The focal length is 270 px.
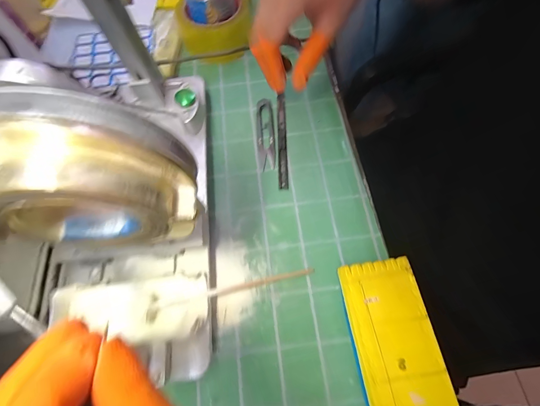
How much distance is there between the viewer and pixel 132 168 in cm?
13.3

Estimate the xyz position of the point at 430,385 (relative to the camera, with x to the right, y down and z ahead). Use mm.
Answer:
(131, 149, 218)

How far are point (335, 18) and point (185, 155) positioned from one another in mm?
202

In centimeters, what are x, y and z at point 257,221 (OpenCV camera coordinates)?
(-1.4, 2.1, 30.2)

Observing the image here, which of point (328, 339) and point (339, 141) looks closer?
point (328, 339)

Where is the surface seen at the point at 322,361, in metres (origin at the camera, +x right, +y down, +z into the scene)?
(0.049, 0.146, 0.248)

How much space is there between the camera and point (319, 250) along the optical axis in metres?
0.287

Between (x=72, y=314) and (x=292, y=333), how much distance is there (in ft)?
0.648

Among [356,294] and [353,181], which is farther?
[353,181]

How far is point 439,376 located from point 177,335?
0.740 feet

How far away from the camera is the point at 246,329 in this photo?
0.262m

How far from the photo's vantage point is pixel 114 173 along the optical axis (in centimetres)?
12.6

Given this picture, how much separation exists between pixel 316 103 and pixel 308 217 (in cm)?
16.4

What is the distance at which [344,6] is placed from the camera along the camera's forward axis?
244 mm

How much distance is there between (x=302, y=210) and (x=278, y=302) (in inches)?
4.04

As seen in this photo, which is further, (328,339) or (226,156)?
(226,156)

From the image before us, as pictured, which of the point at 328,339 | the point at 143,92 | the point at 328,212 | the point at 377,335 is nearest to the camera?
the point at 377,335

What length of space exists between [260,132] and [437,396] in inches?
12.42

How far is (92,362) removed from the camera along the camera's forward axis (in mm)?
99

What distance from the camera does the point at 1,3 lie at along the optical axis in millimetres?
358

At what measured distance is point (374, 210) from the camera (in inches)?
11.90

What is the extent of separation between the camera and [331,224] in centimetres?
29.7

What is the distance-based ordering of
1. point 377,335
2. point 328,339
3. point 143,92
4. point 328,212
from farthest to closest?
point 143,92 → point 328,212 → point 328,339 → point 377,335
